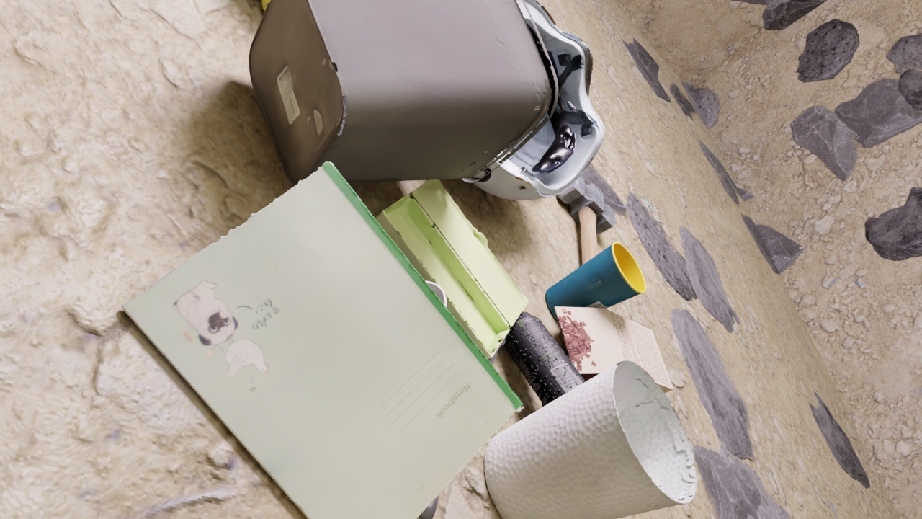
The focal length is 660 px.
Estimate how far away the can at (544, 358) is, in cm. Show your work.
Edges: (520, 314), (569, 390)
Real size ≈ 10.1 cm
Size in the image = √((569 - 520)² + (390 - 314)²) = 90 px
Distance from the camera = focal length × real size / size in the image = 660 × 10.1 / 90 = 74.1 cm
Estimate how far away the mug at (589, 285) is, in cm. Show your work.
Edges: (548, 308), (637, 264)
Real size ≈ 13.8 cm
Size in the image = √((637 - 548)² + (308 - 264)²) = 99 px
Distance from the camera = focal length × real size / size in the image = 660 × 13.8 / 99 = 92.0 cm
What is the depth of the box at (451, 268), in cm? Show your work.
Edges: (393, 202), (504, 342)
Real size ≈ 19.3 cm
Size in the image = √((504 - 393)² + (342 - 202)²) = 179 px
Distance from the camera = focal length × real size / size in the image = 660 × 19.3 / 179 = 71.2 cm
